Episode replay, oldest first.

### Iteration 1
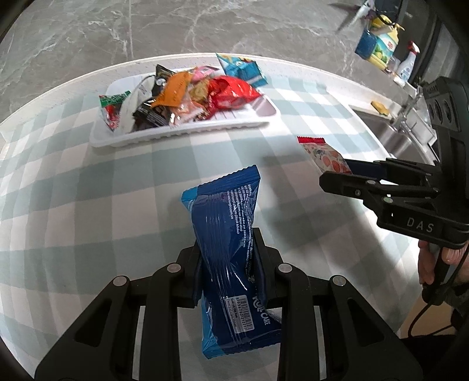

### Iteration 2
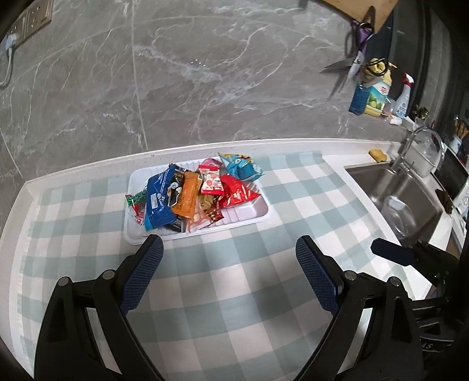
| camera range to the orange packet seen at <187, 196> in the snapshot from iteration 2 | 35 centimeters |
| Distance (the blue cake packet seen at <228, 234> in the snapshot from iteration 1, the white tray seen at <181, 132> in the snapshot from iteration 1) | 20 centimeters |
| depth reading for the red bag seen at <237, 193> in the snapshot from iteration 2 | 38 centimeters |
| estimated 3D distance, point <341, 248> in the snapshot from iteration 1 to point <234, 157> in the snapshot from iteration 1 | 20 centimeters |
